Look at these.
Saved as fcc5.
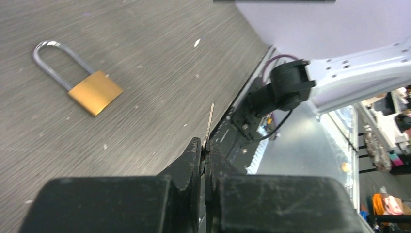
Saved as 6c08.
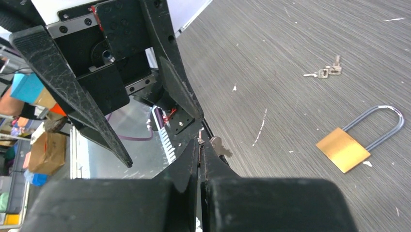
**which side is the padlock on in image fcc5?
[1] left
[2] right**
[1]

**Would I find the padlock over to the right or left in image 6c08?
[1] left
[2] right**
[2]

